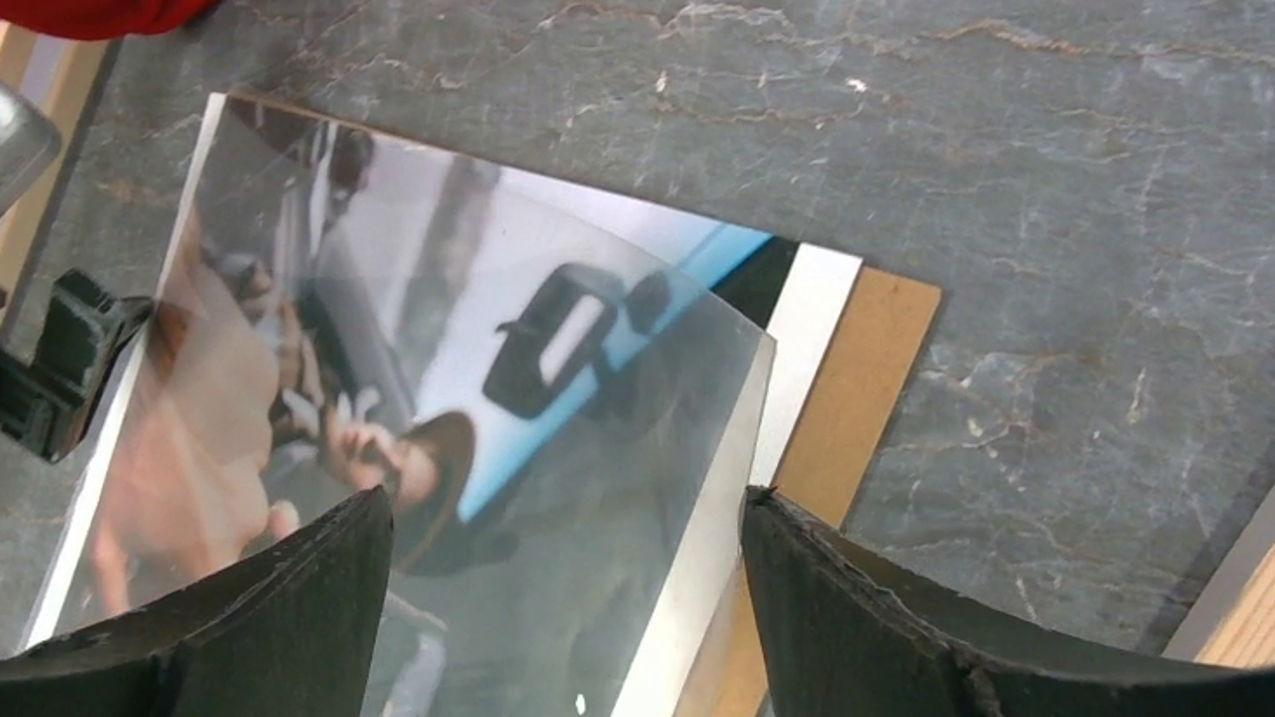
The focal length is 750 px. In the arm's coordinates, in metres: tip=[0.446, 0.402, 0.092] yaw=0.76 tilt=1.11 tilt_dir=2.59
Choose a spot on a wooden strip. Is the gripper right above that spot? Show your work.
Wooden strip: at (891, 305)
Where the gripper would land: (683, 515)
Offset right in the image: about 0.058 m
Offset up in the image: about 0.052 m
Image right, in the arm's axes = (cos(yaw), sin(yaw)) = (cos(0.76), sin(0.76)) = (0.725, 0.689)
Image up, in the arm's axes = (-sin(yaw), cos(yaw)) = (-0.689, 0.725)
Move = offset right * image right + offset up * image up = 0.058 * (0.725, 0.689) + 0.052 * (-0.689, 0.725) = (0.006, 0.078) m
New position = tip + move = (0.446, 0.402) + (0.006, 0.078) = (0.452, 0.480) m
Distance to move = sqrt(0.006^2 + 0.078^2) = 0.078 m
Lined up (within 0.02 m)? 0.078 >= 0.02, so no
